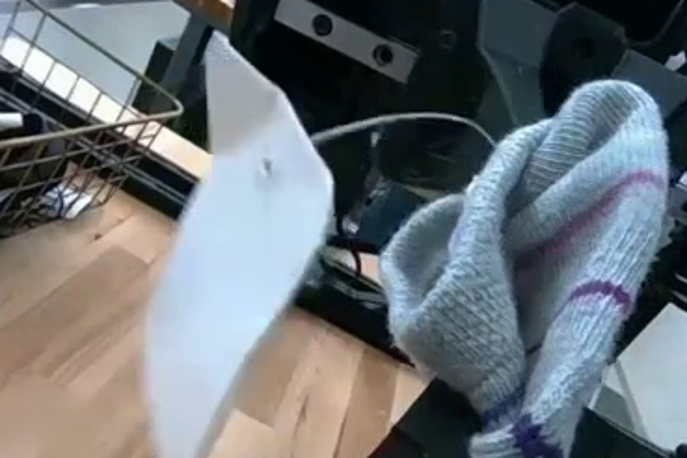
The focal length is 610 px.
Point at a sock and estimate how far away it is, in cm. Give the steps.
Pixel: (516, 263)
Opposite edges: (386, 289), (610, 360)
Size in the image = sqrt((610 - 386)**2 + (360 - 289)**2) = 235 px
Real size ~ 3.3 cm
Depth = focal length * real size / size in the image = 610 * 3.3 / 235 = 8.6 cm
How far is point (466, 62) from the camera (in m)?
0.17
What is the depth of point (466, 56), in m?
0.17
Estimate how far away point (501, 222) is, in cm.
9.1
